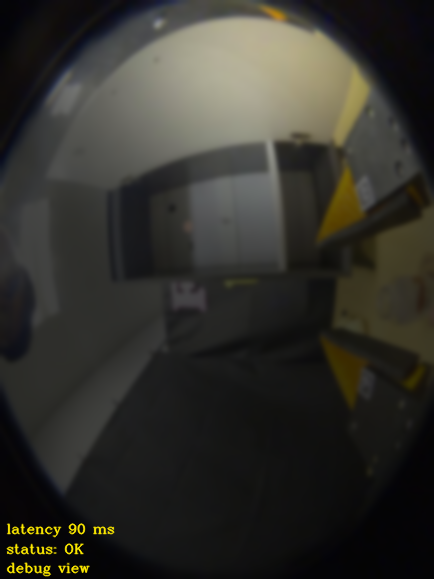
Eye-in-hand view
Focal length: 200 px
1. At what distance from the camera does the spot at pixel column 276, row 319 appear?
94.0 centimeters
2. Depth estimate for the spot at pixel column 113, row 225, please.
53.8 centimeters
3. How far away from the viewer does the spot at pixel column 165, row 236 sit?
60.6 centimeters
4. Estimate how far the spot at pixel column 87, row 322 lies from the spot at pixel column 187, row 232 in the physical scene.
205.1 centimeters
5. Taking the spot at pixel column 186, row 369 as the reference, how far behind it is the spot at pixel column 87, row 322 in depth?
57.5 centimeters
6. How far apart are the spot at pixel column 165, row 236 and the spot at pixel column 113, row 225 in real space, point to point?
21.2 centimeters
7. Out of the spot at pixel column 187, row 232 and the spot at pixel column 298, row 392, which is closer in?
the spot at pixel column 187, row 232
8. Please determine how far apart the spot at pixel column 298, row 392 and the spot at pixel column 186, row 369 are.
77.3 centimeters
